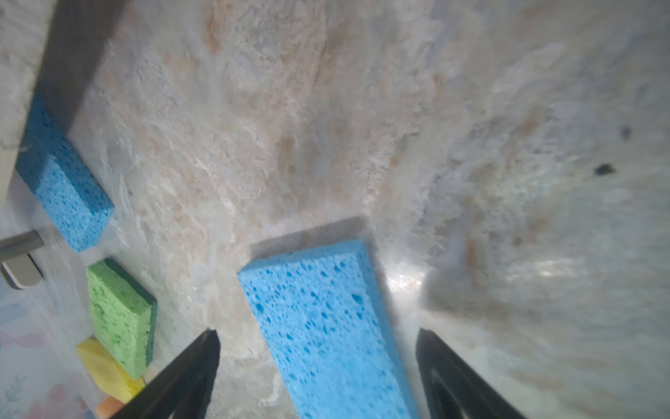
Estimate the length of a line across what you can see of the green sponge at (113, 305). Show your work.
Actual span: about 9.1 cm
Endpoints: (86, 276), (152, 347)
Span in pixels = sqrt((152 - 86)^2 + (347 - 276)^2) = 97 px
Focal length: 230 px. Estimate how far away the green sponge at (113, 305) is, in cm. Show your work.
Distance from the camera = focal length * actual span / span in pixels = 230 * 9.1 / 97 = 21.6 cm
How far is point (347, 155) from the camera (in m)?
0.100
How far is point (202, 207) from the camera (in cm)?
14.9
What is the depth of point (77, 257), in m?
0.267
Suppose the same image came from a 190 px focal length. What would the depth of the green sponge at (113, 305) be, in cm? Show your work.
Distance from the camera = focal length * actual span / span in pixels = 190 * 9.1 / 97 = 17.8 cm
